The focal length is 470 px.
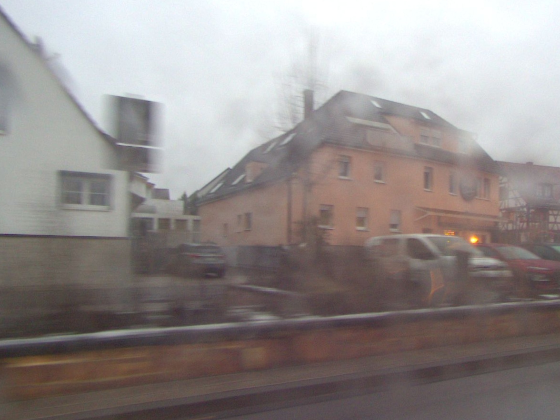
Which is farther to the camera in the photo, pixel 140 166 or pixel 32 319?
pixel 140 166

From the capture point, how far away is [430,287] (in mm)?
6983

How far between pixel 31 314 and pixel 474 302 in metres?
5.68

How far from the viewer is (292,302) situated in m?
6.40

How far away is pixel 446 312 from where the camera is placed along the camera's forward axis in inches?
240

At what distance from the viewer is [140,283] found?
215 inches

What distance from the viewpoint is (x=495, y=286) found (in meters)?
8.30

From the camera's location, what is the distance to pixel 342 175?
2524cm

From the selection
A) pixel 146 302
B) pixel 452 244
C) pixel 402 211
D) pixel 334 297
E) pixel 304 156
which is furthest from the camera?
pixel 402 211

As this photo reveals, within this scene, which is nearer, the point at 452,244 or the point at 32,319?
the point at 32,319

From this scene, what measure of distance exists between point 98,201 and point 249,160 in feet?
41.8

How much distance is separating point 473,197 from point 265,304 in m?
27.8

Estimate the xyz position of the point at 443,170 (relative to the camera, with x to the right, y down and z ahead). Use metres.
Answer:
(10.31, -2.39, 28.95)

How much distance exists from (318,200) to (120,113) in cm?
1859

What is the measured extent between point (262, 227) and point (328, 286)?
68.3 ft

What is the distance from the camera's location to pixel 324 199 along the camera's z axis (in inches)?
972

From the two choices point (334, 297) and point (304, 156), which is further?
point (304, 156)

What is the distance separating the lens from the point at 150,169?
669 centimetres

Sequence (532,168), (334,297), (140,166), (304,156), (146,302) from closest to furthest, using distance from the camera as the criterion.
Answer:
(146,302)
(334,297)
(140,166)
(304,156)
(532,168)

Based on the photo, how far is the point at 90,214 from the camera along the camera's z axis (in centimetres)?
1800

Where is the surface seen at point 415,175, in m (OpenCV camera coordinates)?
(8.11, -2.02, 27.54)

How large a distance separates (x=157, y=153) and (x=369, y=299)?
348cm

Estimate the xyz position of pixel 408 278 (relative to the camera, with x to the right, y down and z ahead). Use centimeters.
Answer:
(225, 115, 796)
